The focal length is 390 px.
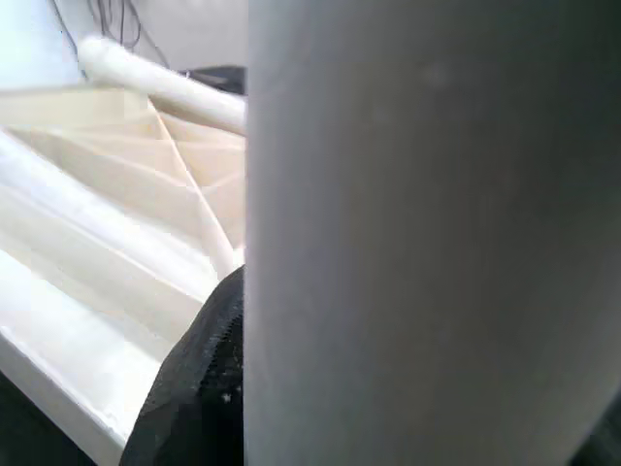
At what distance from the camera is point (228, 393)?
6.0 cm

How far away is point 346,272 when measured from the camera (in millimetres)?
53

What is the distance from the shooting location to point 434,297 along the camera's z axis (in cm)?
5.3

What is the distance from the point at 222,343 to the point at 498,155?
4.7 centimetres

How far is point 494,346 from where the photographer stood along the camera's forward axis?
5.6 cm

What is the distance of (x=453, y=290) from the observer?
52mm

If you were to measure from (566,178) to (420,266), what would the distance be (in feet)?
0.066

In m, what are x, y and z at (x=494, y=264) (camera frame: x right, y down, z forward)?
(0.024, 0.005, 0.051)

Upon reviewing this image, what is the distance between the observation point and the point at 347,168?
4.9 cm

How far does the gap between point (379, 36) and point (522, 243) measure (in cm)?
3.1

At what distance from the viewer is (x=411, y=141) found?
4.6cm

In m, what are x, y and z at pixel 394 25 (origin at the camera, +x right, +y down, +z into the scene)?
(0.009, -0.022, 0.043)

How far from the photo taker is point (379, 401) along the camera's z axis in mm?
60
